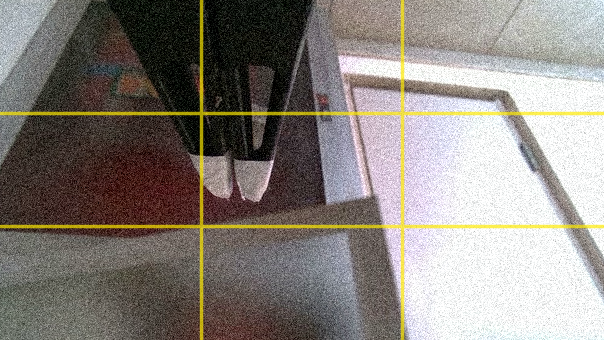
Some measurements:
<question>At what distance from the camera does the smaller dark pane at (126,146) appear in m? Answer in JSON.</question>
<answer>{"result_m": 0.66}</answer>
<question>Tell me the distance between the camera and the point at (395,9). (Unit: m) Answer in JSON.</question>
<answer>{"result_m": 1.27}</answer>
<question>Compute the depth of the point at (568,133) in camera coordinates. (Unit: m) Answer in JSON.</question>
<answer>{"result_m": 1.25}</answer>
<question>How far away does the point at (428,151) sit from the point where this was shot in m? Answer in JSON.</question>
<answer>{"result_m": 1.13}</answer>
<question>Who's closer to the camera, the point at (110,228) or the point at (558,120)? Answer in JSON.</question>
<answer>{"result": "point at (110,228)"}</answer>
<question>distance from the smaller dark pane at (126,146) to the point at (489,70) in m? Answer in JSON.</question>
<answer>{"result_m": 1.24}</answer>
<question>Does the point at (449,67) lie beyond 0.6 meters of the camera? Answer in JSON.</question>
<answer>{"result": true}</answer>
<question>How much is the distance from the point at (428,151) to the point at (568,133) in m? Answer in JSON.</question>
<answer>{"result_m": 0.48}</answer>
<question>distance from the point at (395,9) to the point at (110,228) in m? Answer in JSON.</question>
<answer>{"result_m": 1.10}</answer>
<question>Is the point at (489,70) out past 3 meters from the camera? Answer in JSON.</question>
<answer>{"result": false}</answer>
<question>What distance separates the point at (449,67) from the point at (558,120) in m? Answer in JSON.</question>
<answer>{"result_m": 0.37}</answer>
